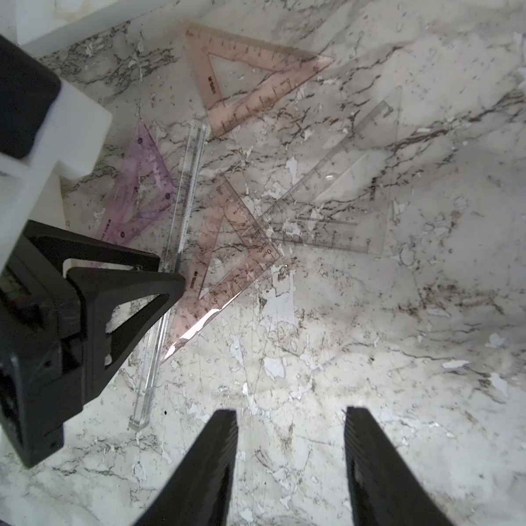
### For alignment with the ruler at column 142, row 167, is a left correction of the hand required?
yes

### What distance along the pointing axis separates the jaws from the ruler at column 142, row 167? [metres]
0.163

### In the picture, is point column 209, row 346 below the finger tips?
no

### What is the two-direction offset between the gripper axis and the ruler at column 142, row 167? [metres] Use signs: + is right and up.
(-0.108, 0.048)

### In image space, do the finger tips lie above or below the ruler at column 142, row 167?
below

